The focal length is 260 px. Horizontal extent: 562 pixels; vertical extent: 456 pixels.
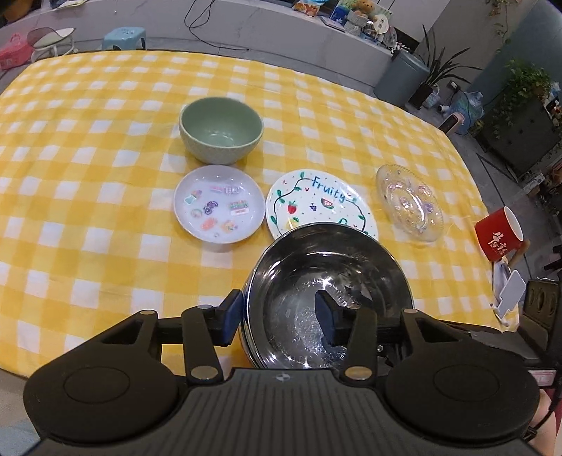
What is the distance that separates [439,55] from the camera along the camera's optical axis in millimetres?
1399

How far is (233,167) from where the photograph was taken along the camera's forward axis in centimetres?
28.4

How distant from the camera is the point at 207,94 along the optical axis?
0.36 m

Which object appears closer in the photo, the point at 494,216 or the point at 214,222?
the point at 214,222

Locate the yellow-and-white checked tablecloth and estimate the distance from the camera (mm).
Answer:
(105, 246), 211 mm

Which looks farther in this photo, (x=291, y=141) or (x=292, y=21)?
(x=292, y=21)

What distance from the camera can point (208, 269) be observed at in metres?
0.24

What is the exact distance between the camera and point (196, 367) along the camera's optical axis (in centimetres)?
6.1

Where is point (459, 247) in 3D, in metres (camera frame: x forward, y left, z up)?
(0.395, -0.318, -0.024)

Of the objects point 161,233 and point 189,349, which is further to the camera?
point 161,233

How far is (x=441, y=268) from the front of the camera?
35.1 cm

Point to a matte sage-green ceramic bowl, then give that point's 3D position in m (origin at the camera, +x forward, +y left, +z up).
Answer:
(221, 130), at (0.304, 0.076, 0.130)

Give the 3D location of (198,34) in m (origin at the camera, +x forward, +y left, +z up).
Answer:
(1.163, 0.501, 1.189)

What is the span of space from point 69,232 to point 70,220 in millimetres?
14

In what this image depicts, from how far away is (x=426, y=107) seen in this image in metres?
1.84

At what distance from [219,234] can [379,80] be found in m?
1.85

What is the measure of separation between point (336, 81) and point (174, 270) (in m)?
1.62

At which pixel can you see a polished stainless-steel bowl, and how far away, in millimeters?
(327,277), 180 millimeters

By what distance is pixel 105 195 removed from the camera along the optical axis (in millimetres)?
233

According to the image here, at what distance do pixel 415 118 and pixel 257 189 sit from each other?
0.56 m
